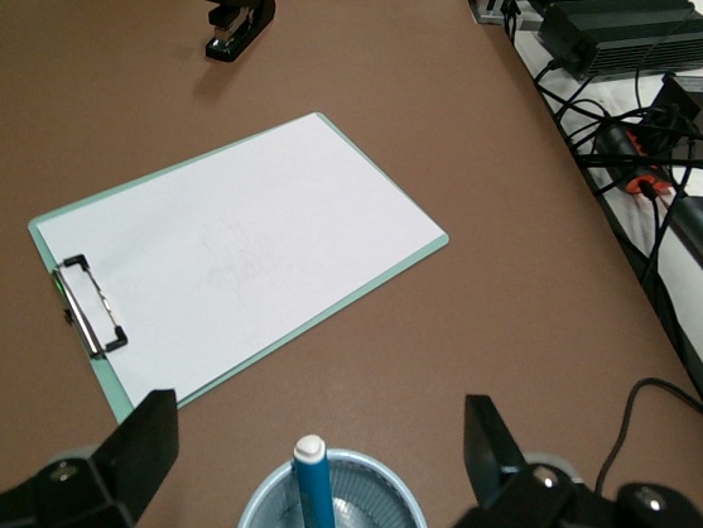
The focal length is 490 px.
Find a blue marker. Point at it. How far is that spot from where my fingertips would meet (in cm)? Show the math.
Where the fingertips would meet: at (325, 405), depth: about 16.4 cm
Blue marker: at (312, 484), depth: about 22.5 cm
Forward = object depth - fingertip depth = 22.5 - 16.4 = 6.1 cm
Right of the fingertips: about -1.0 cm
Down from the fingertips: about 5.9 cm
Straight-line distance = sqrt(forward^2 + right^2 + down^2) = sqrt(6.1^2 + (-1.0)^2 + 5.9^2) = 8.5 cm
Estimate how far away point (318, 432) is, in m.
0.341
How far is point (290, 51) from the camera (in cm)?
63.9
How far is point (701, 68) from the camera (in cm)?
74.4
